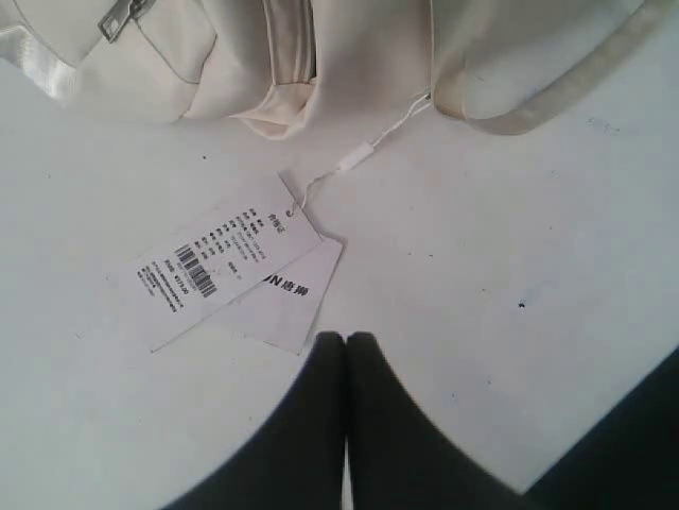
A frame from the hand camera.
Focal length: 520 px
which is nearer, the point at [214, 220] or the point at [497, 494]
the point at [497, 494]
which one closer to camera, the white paper price tags at [223, 277] or the point at [316, 359]?
the point at [316, 359]
How far does the point at [541, 390] lie from the point of view of this shot?
29.0 cm
What's the 3D distance the white paper price tags at [223, 277] to the point at [46, 447]?
11.6 cm
what is distance between the point at [497, 494] and the point at [250, 120]
26.1 cm
